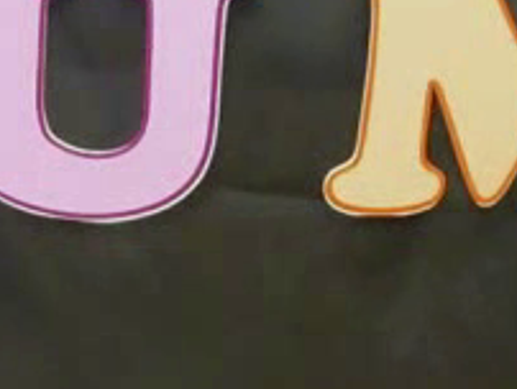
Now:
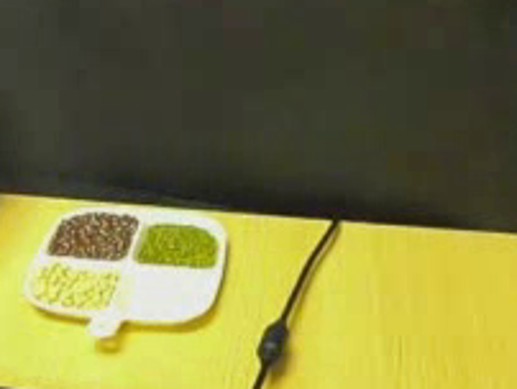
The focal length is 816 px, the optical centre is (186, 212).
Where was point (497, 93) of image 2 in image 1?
[375, 362]
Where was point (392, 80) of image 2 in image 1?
[288, 356]
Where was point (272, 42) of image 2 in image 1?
[188, 327]
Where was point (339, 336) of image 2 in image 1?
out of view
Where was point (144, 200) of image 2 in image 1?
out of view
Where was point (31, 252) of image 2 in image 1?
out of view
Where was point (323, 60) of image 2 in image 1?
[230, 341]
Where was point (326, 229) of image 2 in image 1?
out of view
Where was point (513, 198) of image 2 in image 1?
out of view
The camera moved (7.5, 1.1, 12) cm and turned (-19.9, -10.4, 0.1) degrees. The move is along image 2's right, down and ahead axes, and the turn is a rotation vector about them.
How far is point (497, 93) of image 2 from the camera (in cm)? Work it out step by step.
Match in image 1: (375, 362)
Lens distortion: too large to triangulate
Depth by eye ≈ 64.9 cm
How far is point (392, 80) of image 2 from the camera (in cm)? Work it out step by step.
Match in image 1: (288, 356)
Lens distortion: too large to triangulate
Depth by eye ≈ 65.9 cm
